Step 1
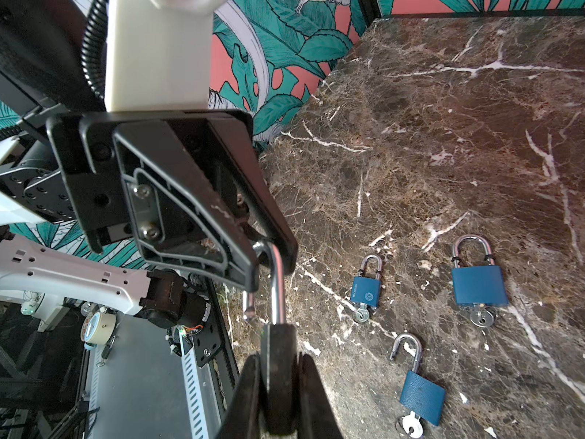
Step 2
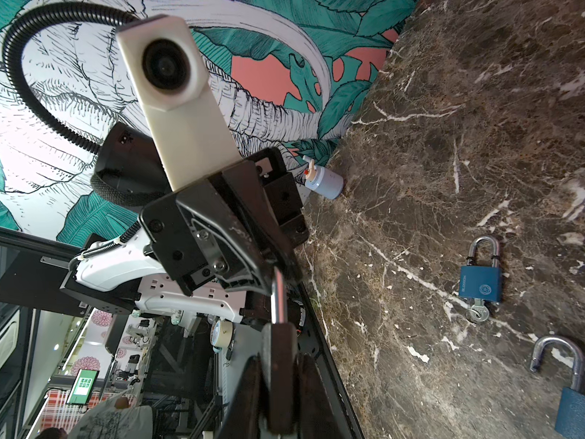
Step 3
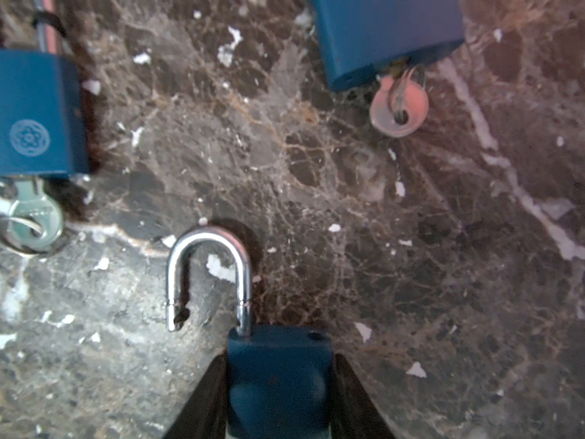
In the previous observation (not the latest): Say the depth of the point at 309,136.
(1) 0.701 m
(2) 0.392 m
(1) 0.701 m
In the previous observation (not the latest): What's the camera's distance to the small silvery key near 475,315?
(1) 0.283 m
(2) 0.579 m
(1) 0.283 m
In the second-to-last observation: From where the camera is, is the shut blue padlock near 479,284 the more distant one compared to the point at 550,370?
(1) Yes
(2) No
(1) Yes
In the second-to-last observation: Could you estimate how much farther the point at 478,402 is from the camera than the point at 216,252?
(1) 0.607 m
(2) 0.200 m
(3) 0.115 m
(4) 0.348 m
(3) 0.115 m
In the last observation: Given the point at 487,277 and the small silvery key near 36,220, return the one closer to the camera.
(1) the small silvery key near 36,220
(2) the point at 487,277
(1) the small silvery key near 36,220
